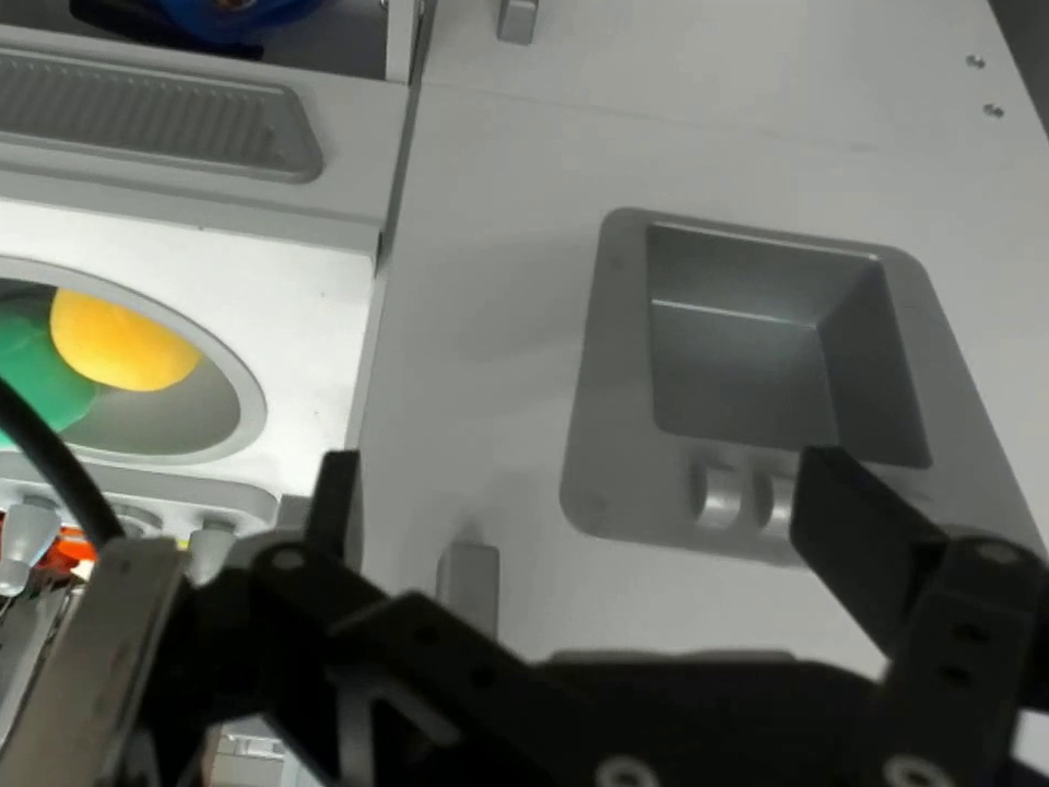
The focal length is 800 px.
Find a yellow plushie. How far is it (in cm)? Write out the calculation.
Location: (117, 345)
Edge pixels: (51, 314), (180, 379)
Size in pixels = √((180 - 51)² + (379 - 314)²) = 144 px
Real size ≈ 5.7 cm
Distance from the camera = focal length · real size / size in pixels = 800 · 5.7 / 144 = 31.7 cm
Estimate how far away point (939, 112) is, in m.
0.341
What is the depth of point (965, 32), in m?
0.380
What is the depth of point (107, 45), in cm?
29.1
